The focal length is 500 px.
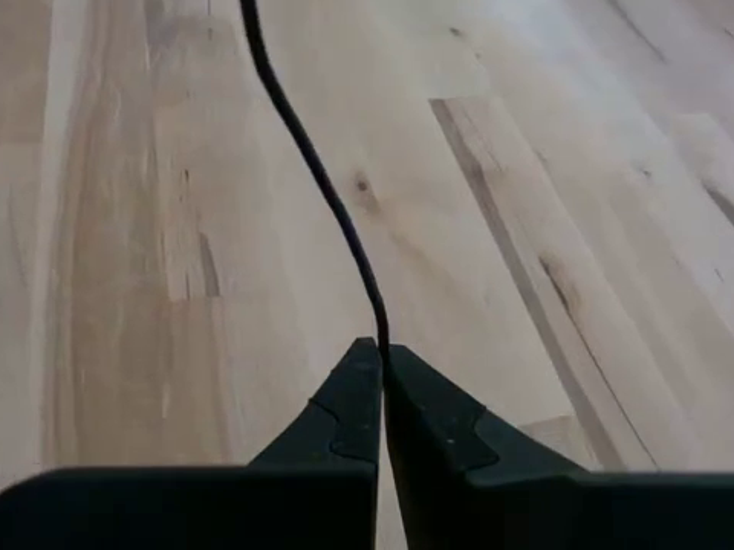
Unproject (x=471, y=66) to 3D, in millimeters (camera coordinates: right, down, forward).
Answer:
(58, -116, 279)

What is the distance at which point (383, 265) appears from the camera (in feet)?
0.641

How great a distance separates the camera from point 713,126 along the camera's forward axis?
29.6cm

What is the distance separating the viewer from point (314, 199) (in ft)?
0.672

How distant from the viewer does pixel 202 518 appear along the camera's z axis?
34 millimetres

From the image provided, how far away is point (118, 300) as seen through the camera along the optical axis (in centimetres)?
16.4

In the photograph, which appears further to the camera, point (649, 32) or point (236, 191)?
point (649, 32)

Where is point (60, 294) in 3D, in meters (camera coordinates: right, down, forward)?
(-0.104, 0.006, 0.160)

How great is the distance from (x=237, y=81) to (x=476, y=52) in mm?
140

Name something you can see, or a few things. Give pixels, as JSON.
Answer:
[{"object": "cord", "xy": [315, 168]}]

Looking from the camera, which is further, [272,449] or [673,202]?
[673,202]

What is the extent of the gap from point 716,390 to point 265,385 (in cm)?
17.2

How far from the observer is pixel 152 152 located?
0.200 meters

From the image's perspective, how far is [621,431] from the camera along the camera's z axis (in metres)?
0.179

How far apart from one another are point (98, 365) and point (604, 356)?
0.181 meters

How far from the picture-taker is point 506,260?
20.9 cm

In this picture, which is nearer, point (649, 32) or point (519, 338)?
point (519, 338)

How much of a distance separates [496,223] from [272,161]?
10.1cm
